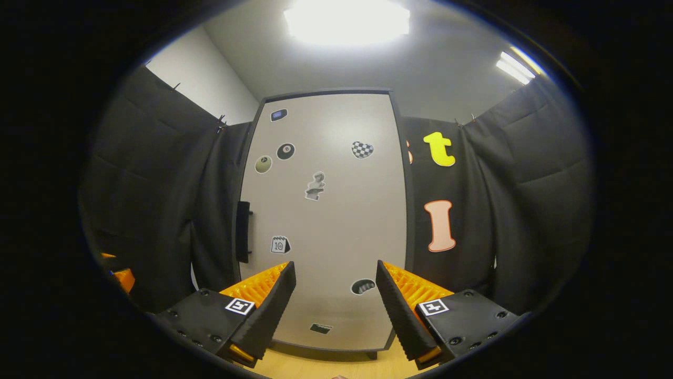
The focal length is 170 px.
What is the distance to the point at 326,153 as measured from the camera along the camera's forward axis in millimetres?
346

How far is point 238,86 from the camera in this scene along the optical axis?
158.4 cm

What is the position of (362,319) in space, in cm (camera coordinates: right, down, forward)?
(5.3, 30.5, 26.3)

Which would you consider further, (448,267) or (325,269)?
(448,267)

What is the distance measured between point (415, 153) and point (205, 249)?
1.43 metres

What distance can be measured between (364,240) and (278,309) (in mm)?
232

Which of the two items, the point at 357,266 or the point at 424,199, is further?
the point at 424,199

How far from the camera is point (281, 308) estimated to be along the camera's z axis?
9.1 centimetres

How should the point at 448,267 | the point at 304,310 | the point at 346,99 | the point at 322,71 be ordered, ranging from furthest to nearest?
the point at 322,71, the point at 448,267, the point at 346,99, the point at 304,310

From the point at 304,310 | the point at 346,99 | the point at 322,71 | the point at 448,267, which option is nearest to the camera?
the point at 304,310

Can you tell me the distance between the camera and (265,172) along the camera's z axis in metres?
0.35

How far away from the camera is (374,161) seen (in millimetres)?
328

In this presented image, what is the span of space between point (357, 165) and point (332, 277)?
255mm

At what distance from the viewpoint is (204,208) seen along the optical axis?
82.6 cm

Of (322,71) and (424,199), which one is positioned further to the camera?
(322,71)

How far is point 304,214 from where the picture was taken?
1.058ft

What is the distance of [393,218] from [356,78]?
2.20m

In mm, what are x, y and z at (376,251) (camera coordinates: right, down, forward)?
(72, 122, 292)

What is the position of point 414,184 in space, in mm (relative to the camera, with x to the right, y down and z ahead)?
(409, -54, 837)

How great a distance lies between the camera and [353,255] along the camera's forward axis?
29.6 cm

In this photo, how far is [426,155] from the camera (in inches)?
33.80

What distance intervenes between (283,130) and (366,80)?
204.3cm

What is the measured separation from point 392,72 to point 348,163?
2.07 meters
